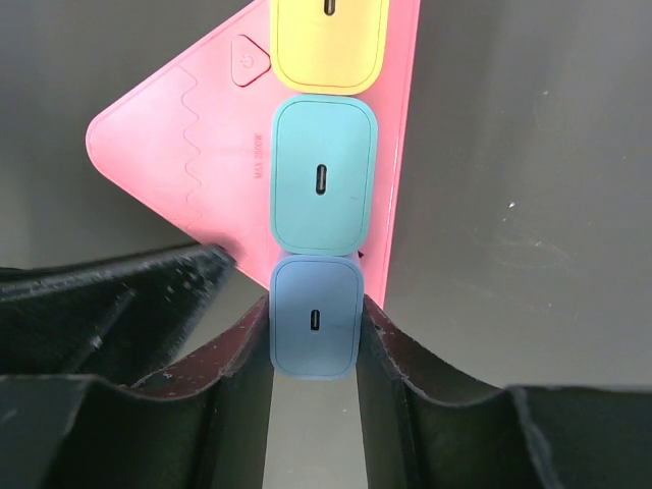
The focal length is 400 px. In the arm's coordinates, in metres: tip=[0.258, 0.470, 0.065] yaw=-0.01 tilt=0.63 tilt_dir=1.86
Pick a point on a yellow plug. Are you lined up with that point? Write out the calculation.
Yellow plug: pixel (326, 41)
Where the gripper would land, going straight down: (316, 302)
Offset right in the image ~ 0.007 m
Offset up in the image ~ 0.084 m
Image right, in the arm's axes = (cos(yaw), sin(yaw)) = (cos(-0.01), sin(-0.01)) = (1.000, -0.010)
Image up, in the arm's axes = (-sin(yaw), cos(yaw)) = (0.010, 1.000)
Move = offset right * image right + offset up * image up = 0.007 * (1.000, -0.010) + 0.084 * (0.010, 1.000) = (0.008, 0.084) m
Target = tip + move = (0.258, 0.470) + (0.008, 0.084) = (0.266, 0.554) m
Distance to move = sqrt(0.008**2 + 0.084**2) = 0.084 m
Lined up (within 0.02 m)? 0.084 >= 0.02, so no
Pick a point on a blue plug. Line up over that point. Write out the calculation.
Blue plug: pixel (314, 317)
Where the gripper would land, going straight down: (316, 302)
Offset right in the image ~ 0.004 m
Offset up in the image ~ 0.004 m
Image right, in the arm's axes = (cos(yaw), sin(yaw)) = (cos(-0.01), sin(-0.01)) = (1.000, -0.010)
Image up, in the arm's axes = (-sin(yaw), cos(yaw)) = (0.010, 1.000)
Move = offset right * image right + offset up * image up = 0.004 * (1.000, -0.010) + 0.004 * (0.010, 1.000) = (0.004, 0.004) m
Target = tip + move = (0.258, 0.470) + (0.004, 0.004) = (0.262, 0.474) m
Distance to move = sqrt(0.004**2 + 0.004**2) = 0.006 m
Already lined up (within 0.02 m)? 0.006 < 0.02, so yes
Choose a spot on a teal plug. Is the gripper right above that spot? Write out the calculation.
Teal plug: pixel (322, 174)
Where the gripper would land, going straight down: (316, 302)
Offset right in the image ~ 0.006 m
Offset up in the image ~ 0.049 m
Image right, in the arm's axes = (cos(yaw), sin(yaw)) = (cos(-0.01), sin(-0.01)) = (1.000, -0.010)
Image up, in the arm's axes = (-sin(yaw), cos(yaw)) = (0.010, 1.000)
Move = offset right * image right + offset up * image up = 0.006 * (1.000, -0.010) + 0.049 * (0.010, 1.000) = (0.006, 0.049) m
Target = tip + move = (0.258, 0.470) + (0.006, 0.049) = (0.264, 0.519) m
Distance to move = sqrt(0.006**2 + 0.049**2) = 0.049 m
Lined up (within 0.02 m)? 0.049 >= 0.02, so no
